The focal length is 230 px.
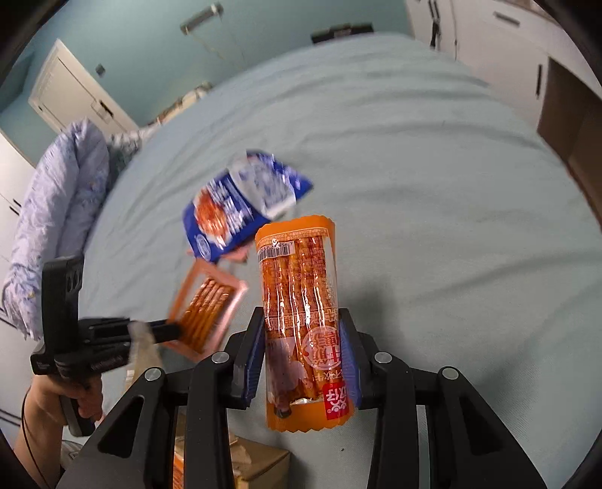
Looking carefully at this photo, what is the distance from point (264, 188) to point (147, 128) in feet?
3.529

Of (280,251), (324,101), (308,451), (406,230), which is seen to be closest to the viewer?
(280,251)

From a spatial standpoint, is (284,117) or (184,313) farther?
(284,117)

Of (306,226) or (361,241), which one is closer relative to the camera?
(306,226)

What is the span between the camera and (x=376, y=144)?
0.853 ft

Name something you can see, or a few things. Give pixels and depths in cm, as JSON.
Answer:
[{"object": "bed sheet", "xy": [414, 169], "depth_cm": 22.5}]

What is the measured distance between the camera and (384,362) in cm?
7.3

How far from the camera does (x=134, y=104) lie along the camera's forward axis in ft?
4.257

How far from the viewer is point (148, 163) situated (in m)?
0.598

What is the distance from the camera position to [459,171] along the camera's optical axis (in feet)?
0.661

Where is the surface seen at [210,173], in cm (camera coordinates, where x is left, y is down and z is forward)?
(16.1, -14.9, 37.6)

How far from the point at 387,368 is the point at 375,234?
159mm

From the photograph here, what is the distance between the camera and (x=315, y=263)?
110 mm

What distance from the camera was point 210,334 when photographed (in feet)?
0.743

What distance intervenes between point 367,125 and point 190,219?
0.277 m

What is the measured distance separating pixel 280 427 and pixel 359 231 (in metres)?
0.182

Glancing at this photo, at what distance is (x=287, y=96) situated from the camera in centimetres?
41.2

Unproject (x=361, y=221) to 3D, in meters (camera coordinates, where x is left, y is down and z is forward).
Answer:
(-0.061, -0.035, 0.224)
